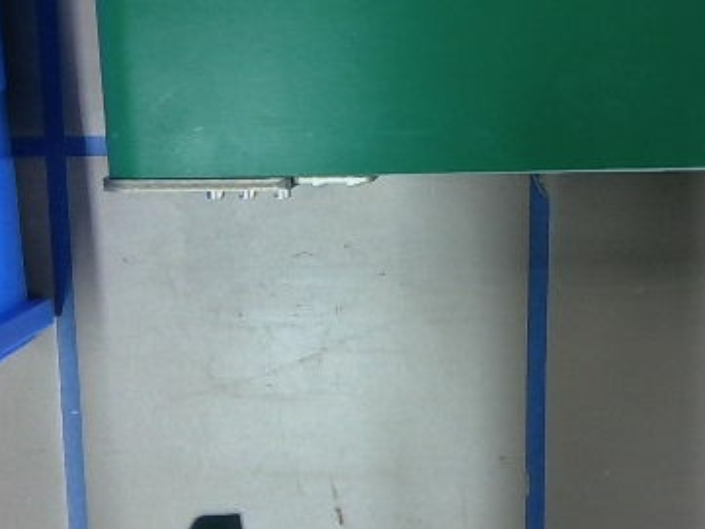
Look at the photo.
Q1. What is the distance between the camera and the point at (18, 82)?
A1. Roughly 460 millimetres.

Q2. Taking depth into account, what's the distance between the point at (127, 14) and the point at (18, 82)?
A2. That's roughly 109 millimetres.

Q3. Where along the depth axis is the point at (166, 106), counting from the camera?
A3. Approximately 384 millimetres.

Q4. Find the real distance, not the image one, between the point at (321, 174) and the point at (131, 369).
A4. Approximately 170 millimetres.

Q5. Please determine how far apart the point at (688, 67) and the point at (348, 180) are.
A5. Just about 148 millimetres.

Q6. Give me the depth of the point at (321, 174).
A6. Depth: 381 millimetres.

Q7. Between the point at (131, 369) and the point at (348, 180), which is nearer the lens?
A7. It looks like the point at (348, 180) is nearer.

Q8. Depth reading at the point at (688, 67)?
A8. Approximately 353 millimetres.

